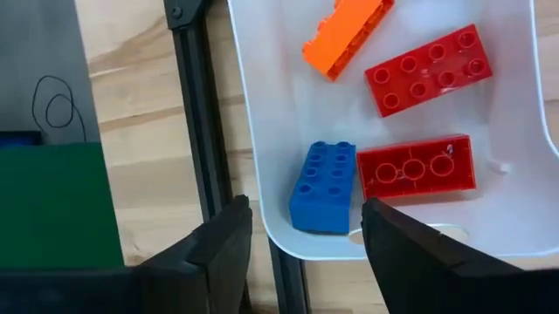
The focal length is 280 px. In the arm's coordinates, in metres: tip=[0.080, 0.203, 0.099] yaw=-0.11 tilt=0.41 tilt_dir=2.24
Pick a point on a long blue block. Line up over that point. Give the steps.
Long blue block: at (320, 196)
Where the gripper would land: (328, 187)
Offset right in the image ≈ -0.004 m
Offset up in the image ≈ -0.004 m
Image right, in the arm's axes = (cos(yaw), sin(yaw)) = (cos(-0.11), sin(-0.11)) = (0.994, -0.110)
Image up, in the arm's axes = (-sin(yaw), cos(yaw)) = (0.110, 0.994)
Move = offset right × image right + offset up × image up = -0.004 × (0.994, -0.110) + (-0.004) × (0.110, 0.994) = (-0.004, -0.004) m
Goal = tip + move = (0.080, 0.203) + (-0.004, -0.004) = (0.076, 0.199) m
Distance to move = √((-0.004)² + (-0.004)²) = 0.006 m
Lined up before moving (within 0.02 m)? 0.006 < 0.02, so yes
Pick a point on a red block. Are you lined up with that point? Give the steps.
Red block: at (445, 65)
Where the gripper would land: (328, 187)
Offset right in the image ≈ 0.065 m
Offset up in the image ≈ 0.071 m
Image right, in the arm's axes = (cos(yaw), sin(yaw)) = (cos(-0.11), sin(-0.11)) = (0.994, -0.110)
Image up, in the arm's axes = (-sin(yaw), cos(yaw)) = (0.110, 0.994)
Move = offset right × image right + offset up × image up = 0.065 × (0.994, -0.110) + 0.071 × (0.110, 0.994) = (0.072, 0.063) m
Goal = tip + move = (0.080, 0.203) + (0.072, 0.063) = (0.152, 0.266) m
Distance to move = √(0.072² + 0.063²) = 0.096 m
Lined up (within 0.02 m)? 0.096 ≥ 0.02, so no
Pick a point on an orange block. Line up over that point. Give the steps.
Orange block: at (346, 29)
Where the gripper would land: (328, 187)
Offset right in the image ≈ 0.008 m
Offset up in the image ≈ 0.093 m
Image right, in the arm's axes = (cos(yaw), sin(yaw)) = (cos(-0.11), sin(-0.11)) = (0.994, -0.110)
Image up, in the arm's axes = (-sin(yaw), cos(yaw)) = (0.110, 0.994)
Move = offset right × image right + offset up × image up = 0.008 × (0.994, -0.110) + 0.093 × (0.110, 0.994) = (0.018, 0.092) m
Goal = tip + move = (0.080, 0.203) + (0.018, 0.092) = (0.098, 0.295) m
Distance to move = √(0.018² + 0.092²) = 0.094 m
Lined up before moving (within 0.02 m)? 0.094 ≥ 0.02, so no
